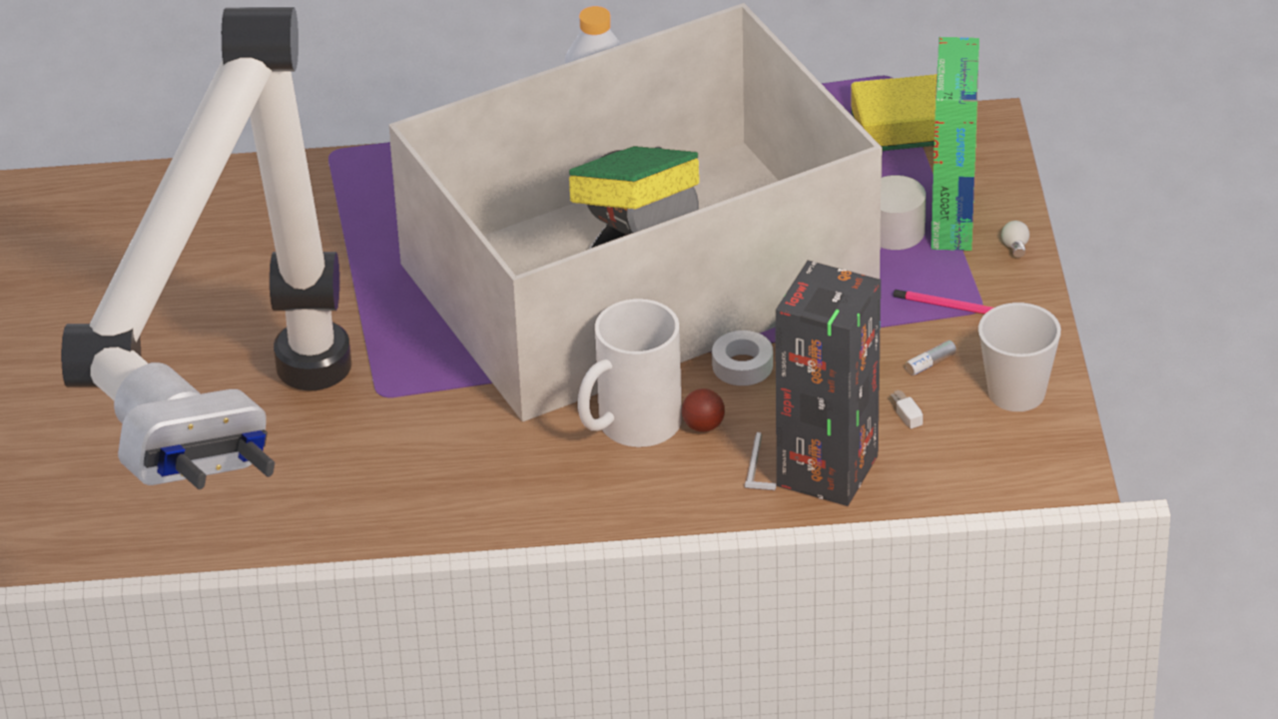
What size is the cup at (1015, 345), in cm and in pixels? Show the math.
Actual span ≈ 9.8 cm
Edge pixels: (1000, 407), (1026, 303)
Span in the image = √((1026 − 1000)² + (407 − 303)²) = 107 px
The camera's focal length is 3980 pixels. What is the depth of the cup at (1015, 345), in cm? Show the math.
Distance = focal length × actual span ÷ span in the image = 3980 × 9.8 ÷ 107 = 364.5 cm
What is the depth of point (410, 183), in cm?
371.4
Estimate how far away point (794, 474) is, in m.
3.56
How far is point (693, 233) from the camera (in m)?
3.62
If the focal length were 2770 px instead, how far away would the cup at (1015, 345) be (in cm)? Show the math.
Distance = focal length × actual span ÷ span in the image = 2770 × 9.8 ÷ 107 = 253.7 cm
